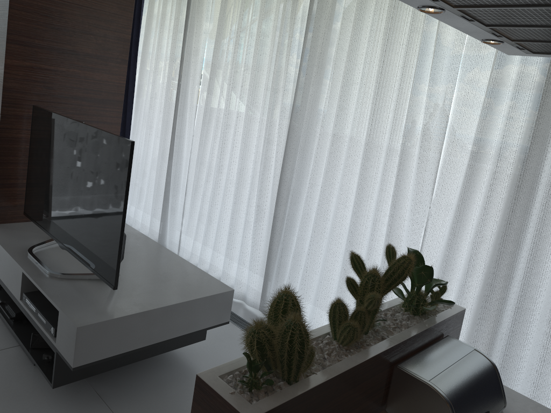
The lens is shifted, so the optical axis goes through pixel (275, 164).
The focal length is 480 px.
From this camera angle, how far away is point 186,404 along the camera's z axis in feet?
7.84

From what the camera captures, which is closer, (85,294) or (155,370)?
(85,294)

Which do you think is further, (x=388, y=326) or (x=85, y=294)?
(x=85, y=294)

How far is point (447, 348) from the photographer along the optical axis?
1.48 meters

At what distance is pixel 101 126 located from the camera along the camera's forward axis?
338 cm

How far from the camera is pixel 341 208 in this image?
2936 millimetres

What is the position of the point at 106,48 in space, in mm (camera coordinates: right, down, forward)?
(-1167, -797, 3278)

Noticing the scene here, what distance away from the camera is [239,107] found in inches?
143

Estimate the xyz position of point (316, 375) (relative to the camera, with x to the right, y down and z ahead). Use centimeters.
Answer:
(10, 49, 111)

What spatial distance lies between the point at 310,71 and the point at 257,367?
2.37m

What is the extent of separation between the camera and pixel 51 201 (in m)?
2.72

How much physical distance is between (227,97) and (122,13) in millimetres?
951

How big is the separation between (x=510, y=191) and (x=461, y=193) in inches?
8.6

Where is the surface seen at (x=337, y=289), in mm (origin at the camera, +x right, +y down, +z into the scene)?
(382, 772, 2921)

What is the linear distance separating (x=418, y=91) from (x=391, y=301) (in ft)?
4.38

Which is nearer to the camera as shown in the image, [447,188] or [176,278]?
[447,188]

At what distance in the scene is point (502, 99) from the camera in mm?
2301

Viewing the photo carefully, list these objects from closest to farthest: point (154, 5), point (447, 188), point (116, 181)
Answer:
point (116, 181) < point (447, 188) < point (154, 5)

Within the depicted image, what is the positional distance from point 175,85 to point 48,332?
8.33 feet

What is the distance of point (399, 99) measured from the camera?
2649 mm

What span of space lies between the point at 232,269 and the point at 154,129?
63.8 inches

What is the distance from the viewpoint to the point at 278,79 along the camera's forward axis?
3339 millimetres

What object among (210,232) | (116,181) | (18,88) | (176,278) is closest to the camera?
(116,181)
